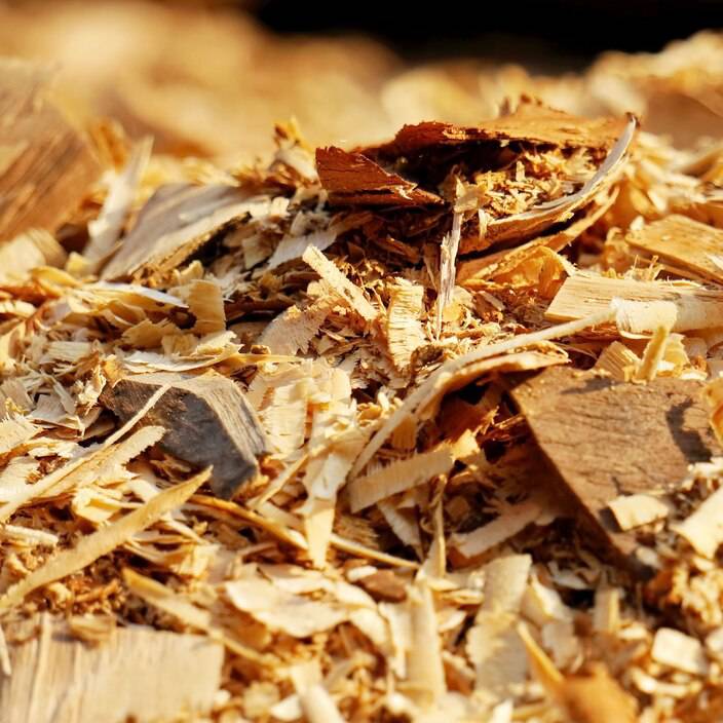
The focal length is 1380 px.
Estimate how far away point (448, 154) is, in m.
0.306
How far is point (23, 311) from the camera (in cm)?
32.7
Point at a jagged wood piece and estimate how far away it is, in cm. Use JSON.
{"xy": [615, 442], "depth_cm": 25.5}
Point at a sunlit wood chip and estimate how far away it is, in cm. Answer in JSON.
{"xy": [637, 510], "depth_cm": 24.3}
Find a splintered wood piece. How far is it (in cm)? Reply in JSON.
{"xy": [507, 131], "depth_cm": 30.4}
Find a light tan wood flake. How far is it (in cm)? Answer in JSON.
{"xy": [340, 283], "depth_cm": 28.7}
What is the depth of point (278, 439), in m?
0.265
